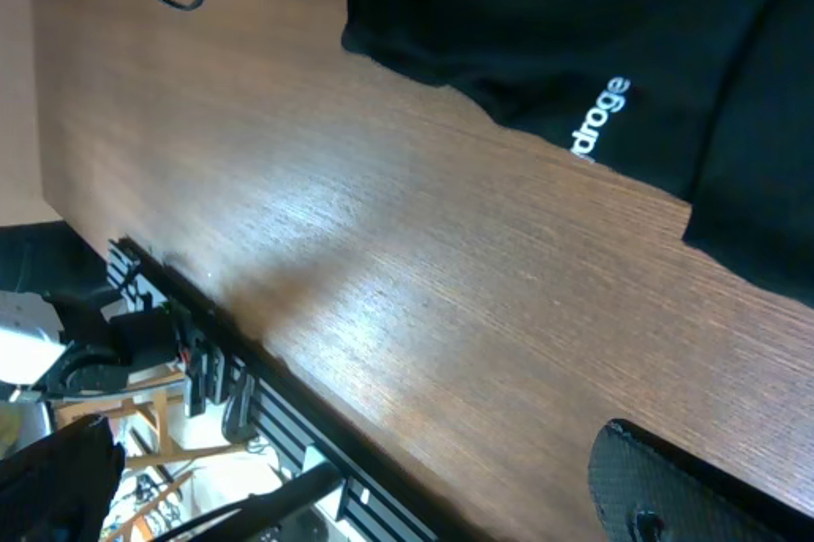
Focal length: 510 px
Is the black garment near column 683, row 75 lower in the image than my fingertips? no
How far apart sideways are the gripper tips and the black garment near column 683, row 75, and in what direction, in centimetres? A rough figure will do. 13 to the right
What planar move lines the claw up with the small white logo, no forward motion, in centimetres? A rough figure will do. 12 to the right / 4 up
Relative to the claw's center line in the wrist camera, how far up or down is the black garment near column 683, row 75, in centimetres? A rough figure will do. 5 up
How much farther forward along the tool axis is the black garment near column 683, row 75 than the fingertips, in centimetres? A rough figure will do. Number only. 15
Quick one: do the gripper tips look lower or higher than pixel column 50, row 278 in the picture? lower
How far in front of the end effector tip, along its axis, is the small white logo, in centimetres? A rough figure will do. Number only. 17
